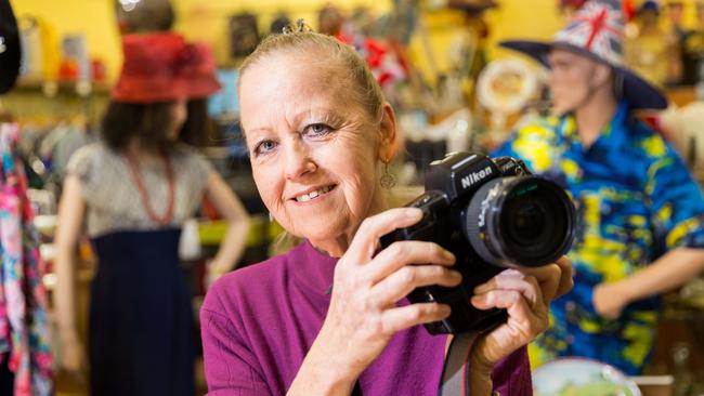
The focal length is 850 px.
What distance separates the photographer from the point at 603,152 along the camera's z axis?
210 centimetres

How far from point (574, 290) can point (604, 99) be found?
521 mm

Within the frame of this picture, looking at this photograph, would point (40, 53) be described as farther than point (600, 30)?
Yes

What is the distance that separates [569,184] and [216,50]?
14.3 ft

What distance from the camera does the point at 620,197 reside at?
2059mm

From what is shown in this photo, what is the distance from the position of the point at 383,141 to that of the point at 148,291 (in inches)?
68.7

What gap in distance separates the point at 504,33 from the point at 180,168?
369cm

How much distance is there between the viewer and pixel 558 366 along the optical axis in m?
1.67

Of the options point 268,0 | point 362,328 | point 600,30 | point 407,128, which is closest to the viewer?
point 362,328

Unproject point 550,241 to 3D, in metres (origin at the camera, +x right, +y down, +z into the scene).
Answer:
(0.20, 0.04, 0.85)

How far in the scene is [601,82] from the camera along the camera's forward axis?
2229 mm

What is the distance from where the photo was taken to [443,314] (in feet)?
2.83

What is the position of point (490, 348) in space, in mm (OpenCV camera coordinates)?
(151, 166, 927)

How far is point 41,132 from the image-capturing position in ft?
15.6

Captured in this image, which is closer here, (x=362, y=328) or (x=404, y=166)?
(x=362, y=328)

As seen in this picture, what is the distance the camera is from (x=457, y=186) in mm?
875

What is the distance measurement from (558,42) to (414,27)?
1.61 metres

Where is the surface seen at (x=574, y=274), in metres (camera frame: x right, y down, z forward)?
(0.54, 0.19, 2.07)

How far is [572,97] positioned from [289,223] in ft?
4.56

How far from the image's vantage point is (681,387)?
2752 millimetres

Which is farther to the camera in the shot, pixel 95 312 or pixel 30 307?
pixel 95 312

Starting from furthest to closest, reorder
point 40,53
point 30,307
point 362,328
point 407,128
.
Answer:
point 40,53, point 407,128, point 30,307, point 362,328

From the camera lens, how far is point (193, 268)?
3.60 meters
